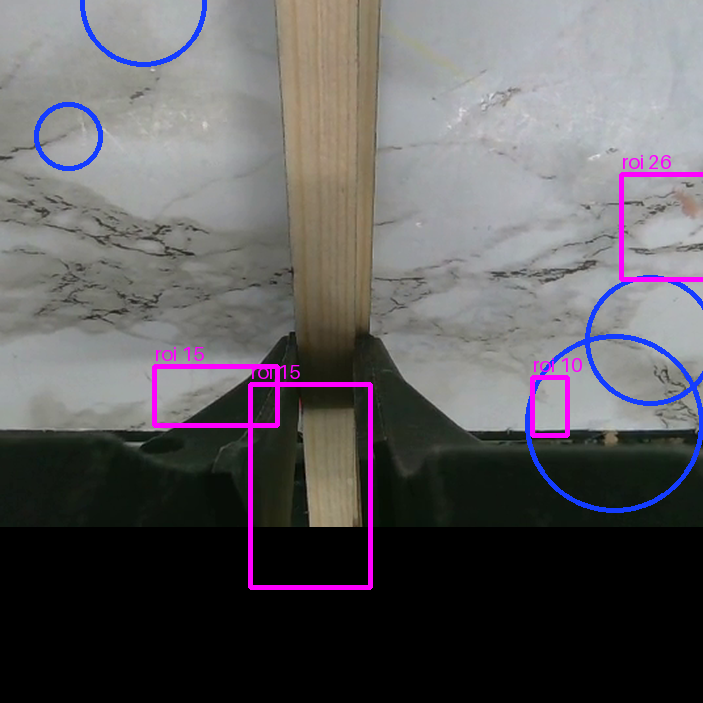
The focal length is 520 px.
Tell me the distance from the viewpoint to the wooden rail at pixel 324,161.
10.8 centimetres
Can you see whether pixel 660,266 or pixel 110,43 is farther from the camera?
pixel 660,266
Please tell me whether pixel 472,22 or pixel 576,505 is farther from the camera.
pixel 472,22
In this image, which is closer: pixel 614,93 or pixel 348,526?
pixel 614,93
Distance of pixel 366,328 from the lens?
13.3 centimetres
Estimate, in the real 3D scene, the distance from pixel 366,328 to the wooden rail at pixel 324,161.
4.6 centimetres
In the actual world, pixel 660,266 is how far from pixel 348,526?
12.6 centimetres
